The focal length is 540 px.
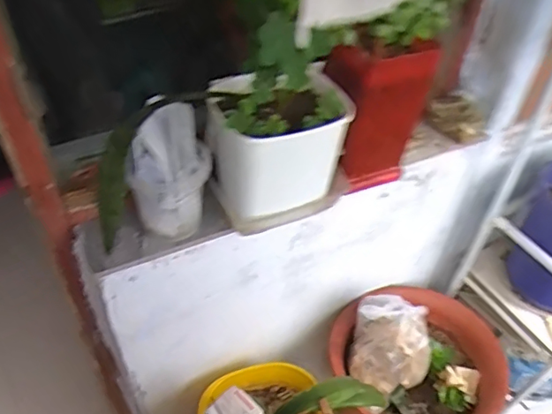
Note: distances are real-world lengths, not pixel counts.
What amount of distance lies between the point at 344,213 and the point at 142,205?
0.356 metres

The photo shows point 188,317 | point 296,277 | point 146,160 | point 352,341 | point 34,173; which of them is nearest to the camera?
point 146,160

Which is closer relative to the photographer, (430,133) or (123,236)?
(123,236)

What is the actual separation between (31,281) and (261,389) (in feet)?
3.450

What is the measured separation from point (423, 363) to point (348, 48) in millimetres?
542

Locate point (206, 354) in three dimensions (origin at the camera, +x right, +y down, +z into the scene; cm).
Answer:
(-12.9, 27.2, 95.3)

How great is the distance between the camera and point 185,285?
806mm

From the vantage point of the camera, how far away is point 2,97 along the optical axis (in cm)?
60.6

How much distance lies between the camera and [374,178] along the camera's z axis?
828 millimetres

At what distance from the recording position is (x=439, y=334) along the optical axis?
1150mm

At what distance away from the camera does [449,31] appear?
0.935 m

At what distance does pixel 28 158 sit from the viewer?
2.258 feet

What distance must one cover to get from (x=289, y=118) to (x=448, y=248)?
0.624 meters

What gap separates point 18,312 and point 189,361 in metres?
0.996

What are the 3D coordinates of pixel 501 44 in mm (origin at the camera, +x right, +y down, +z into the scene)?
(342, -242, 914)

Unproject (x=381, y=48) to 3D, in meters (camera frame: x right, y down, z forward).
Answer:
(0.139, -0.207, 0.785)

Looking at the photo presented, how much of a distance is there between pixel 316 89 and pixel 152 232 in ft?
0.910

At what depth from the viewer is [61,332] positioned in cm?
167.2

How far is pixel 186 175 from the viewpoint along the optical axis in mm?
687

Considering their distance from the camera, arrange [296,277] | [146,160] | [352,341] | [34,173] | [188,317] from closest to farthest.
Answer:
[146,160] → [34,173] → [188,317] → [296,277] → [352,341]

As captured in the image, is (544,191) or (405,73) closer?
(405,73)

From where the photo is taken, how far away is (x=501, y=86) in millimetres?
942

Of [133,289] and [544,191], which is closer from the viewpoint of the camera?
[133,289]
